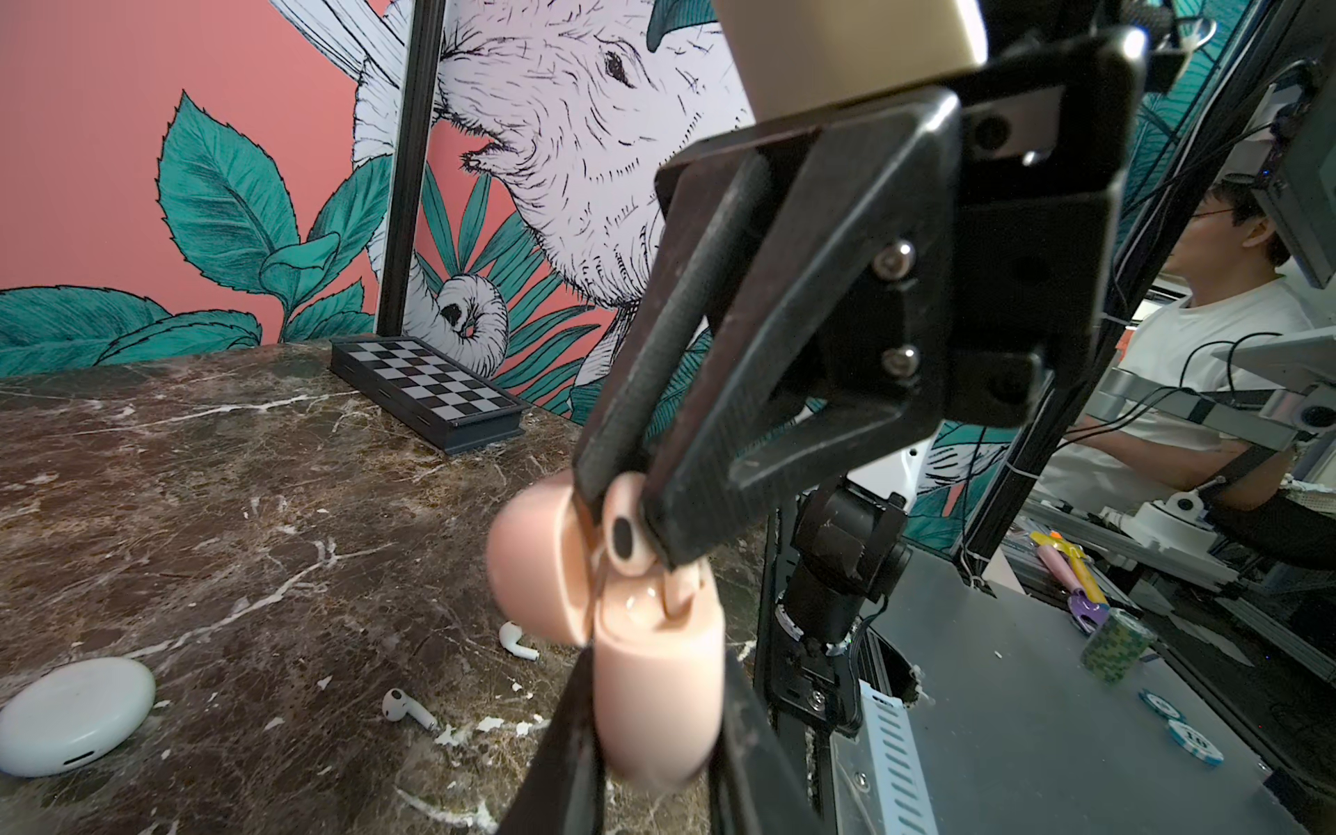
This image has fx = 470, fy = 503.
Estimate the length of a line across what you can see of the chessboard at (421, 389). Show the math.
Actual size ≈ 26.2 cm
Opposite edges: (340, 340), (503, 439)
Apparent size = sqrt((503 - 340)^2 + (439 - 340)^2) = 191 px
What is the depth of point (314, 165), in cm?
66.5
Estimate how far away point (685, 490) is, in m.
0.072
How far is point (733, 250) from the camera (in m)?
0.103
